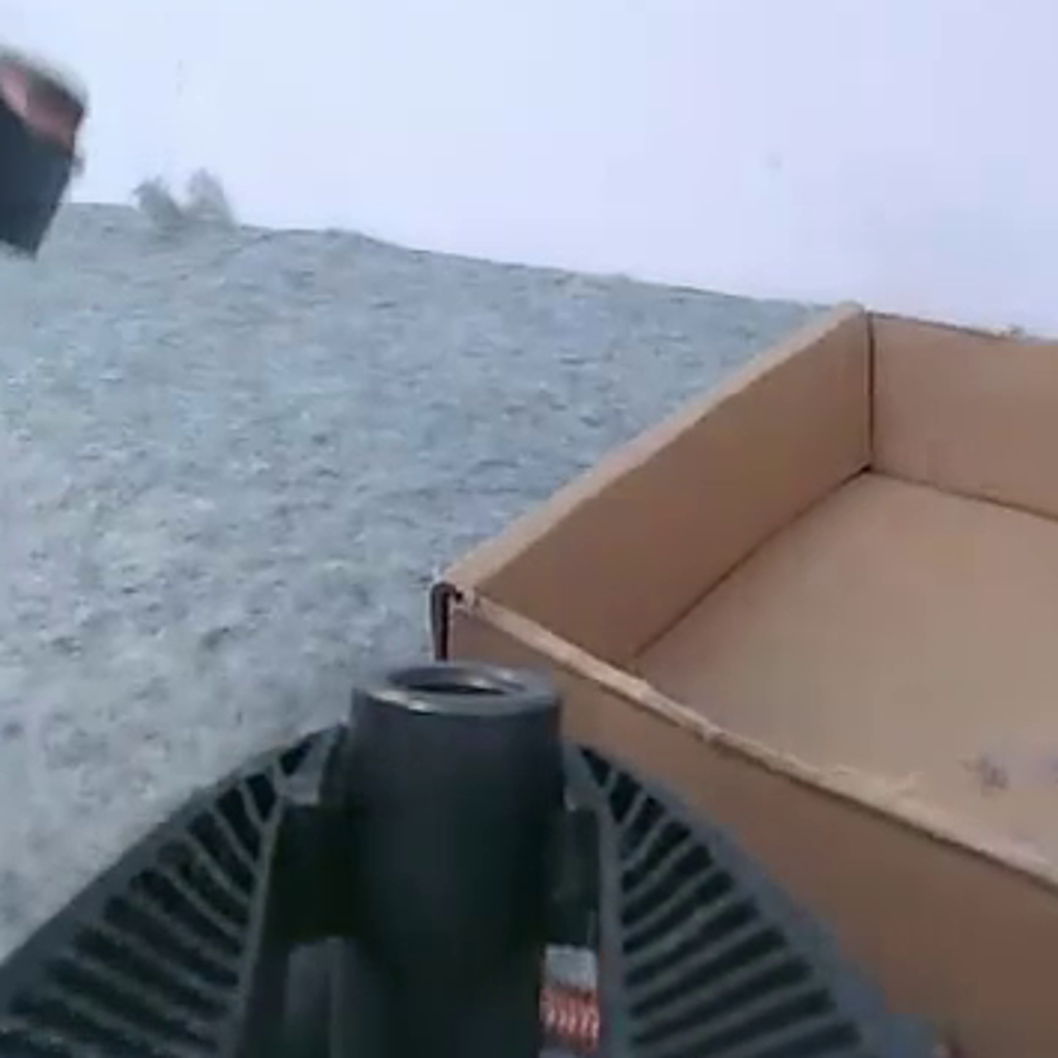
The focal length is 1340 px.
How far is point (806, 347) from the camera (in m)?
0.310
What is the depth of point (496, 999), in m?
0.118
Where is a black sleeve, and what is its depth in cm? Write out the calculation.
Pixel: (445, 904)
Endpoints: (347, 883), (549, 901)
Size in the image = √((549 - 347)² + (901 - 883)²) = 203 px
Actual size ≈ 1.8 cm
Depth = focal length · actual size / size in the image = 1340 · 1.8 / 203 = 11.9 cm
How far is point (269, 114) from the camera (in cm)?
52.6
